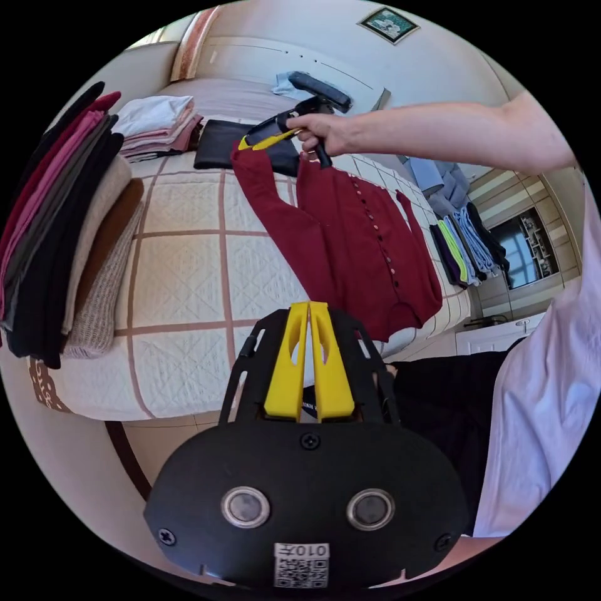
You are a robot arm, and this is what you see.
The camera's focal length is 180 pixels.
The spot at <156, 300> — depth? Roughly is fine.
~32 centimeters
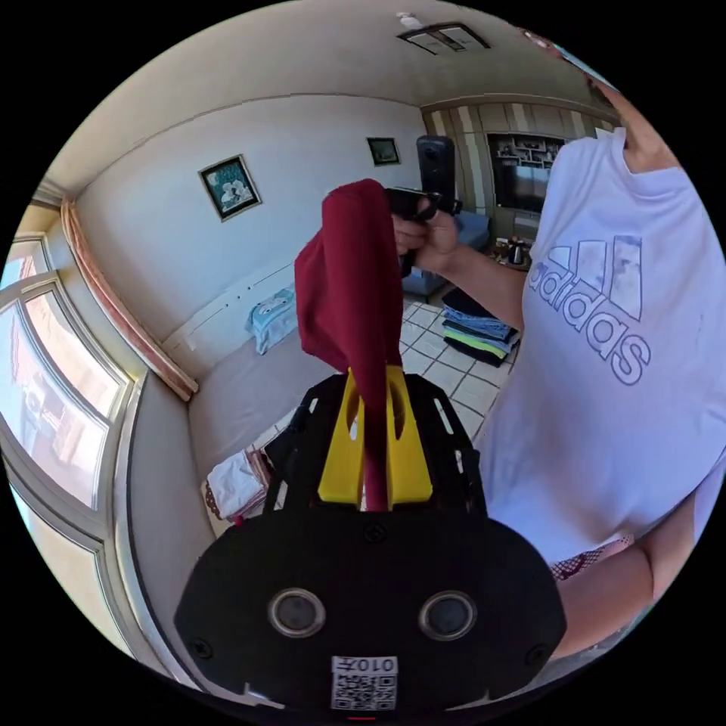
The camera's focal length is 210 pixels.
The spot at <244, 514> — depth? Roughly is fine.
~92 centimeters
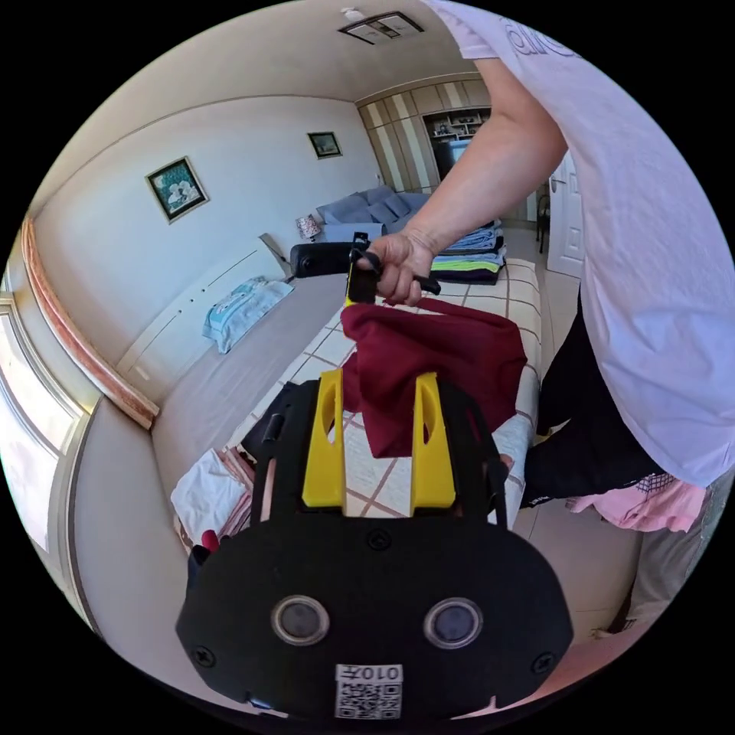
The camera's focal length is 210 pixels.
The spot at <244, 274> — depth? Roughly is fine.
~226 centimeters
